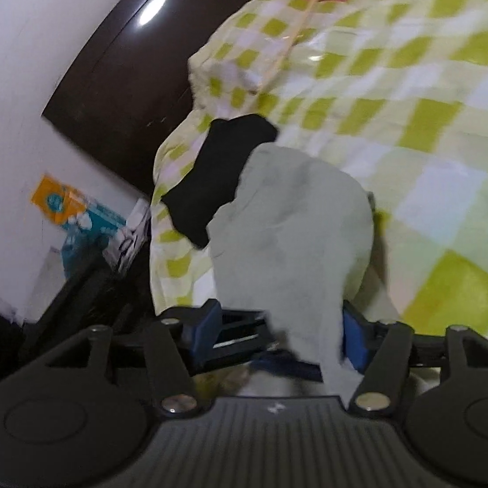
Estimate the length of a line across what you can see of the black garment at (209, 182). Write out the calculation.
True span ≈ 24.7 cm
Endpoints: (178, 231), (253, 114)
Span in the image = sqrt((253 - 178)^2 + (231 - 114)^2) = 139 px
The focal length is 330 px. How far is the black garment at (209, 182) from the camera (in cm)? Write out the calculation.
Distance from the camera = focal length * true span / span in the image = 330 * 24.7 / 139 = 58.6 cm
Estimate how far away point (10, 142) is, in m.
0.93
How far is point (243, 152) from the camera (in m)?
0.55
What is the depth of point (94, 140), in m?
0.98
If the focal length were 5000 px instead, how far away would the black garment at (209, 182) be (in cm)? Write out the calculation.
Distance from the camera = focal length * true span / span in the image = 5000 * 24.7 / 139 = 888.5 cm
